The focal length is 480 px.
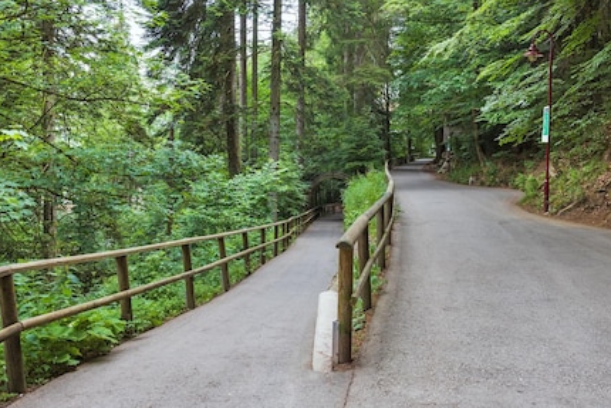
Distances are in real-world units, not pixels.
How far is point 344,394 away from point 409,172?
99.4ft

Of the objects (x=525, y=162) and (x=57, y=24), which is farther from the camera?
(x=525, y=162)

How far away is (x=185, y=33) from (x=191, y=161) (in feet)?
26.2

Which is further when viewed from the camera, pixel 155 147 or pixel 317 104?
pixel 317 104

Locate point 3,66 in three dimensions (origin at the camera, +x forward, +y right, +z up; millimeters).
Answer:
(7287, -4383, 2015)

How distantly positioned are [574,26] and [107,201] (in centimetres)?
1473

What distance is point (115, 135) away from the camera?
31.9ft

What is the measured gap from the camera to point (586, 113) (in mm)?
13677

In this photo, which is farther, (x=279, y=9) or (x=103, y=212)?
(x=279, y=9)

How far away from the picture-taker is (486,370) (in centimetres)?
318

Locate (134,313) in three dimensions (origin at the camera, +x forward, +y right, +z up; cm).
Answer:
(617, -211, -135)

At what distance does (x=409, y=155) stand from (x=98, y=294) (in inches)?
1878

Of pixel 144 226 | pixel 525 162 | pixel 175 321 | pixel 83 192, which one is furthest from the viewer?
pixel 525 162

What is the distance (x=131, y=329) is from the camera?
538 cm

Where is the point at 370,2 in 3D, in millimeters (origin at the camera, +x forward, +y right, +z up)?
(26153, 3570, 11079)

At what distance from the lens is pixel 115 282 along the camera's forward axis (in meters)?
8.75

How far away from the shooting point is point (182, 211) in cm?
1157

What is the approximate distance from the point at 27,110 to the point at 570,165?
13025 mm

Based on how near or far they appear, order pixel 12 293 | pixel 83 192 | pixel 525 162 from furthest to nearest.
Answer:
1. pixel 525 162
2. pixel 83 192
3. pixel 12 293

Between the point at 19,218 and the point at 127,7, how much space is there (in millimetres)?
4472

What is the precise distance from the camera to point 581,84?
1260cm

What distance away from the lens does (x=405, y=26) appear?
24900mm

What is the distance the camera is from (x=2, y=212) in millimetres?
6264
